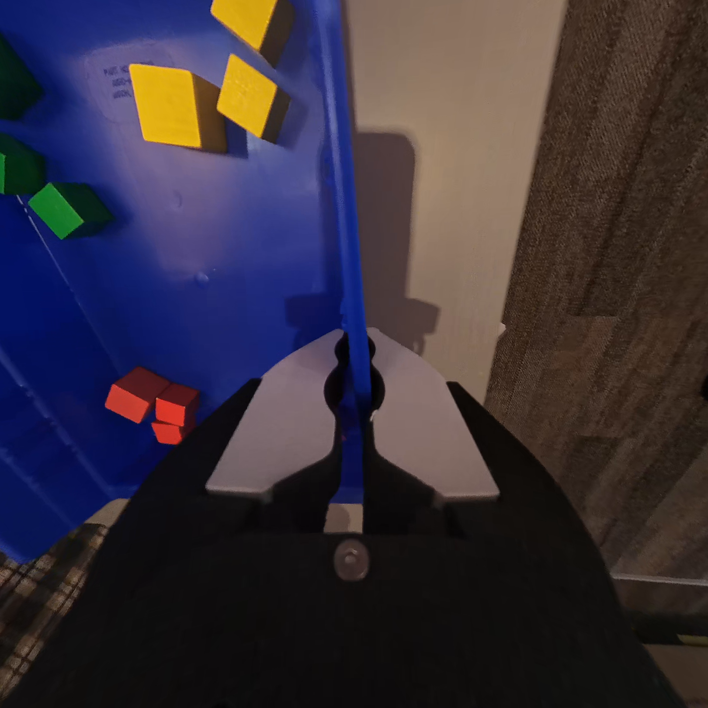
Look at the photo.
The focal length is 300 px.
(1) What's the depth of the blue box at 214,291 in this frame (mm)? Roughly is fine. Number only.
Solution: 185
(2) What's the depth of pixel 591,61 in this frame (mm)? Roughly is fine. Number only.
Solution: 647
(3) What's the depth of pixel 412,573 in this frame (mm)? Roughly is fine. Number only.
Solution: 48
